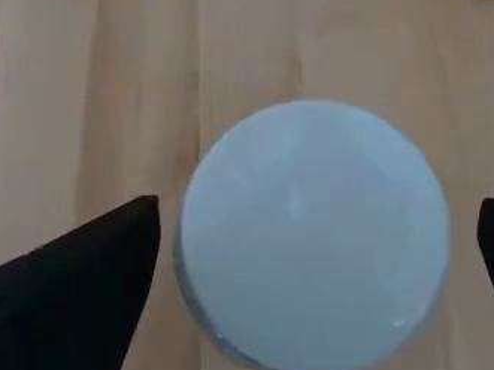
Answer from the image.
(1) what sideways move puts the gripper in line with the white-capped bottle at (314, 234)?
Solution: left 0.5 centimetres
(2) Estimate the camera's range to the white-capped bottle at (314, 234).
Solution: 8.7 centimetres
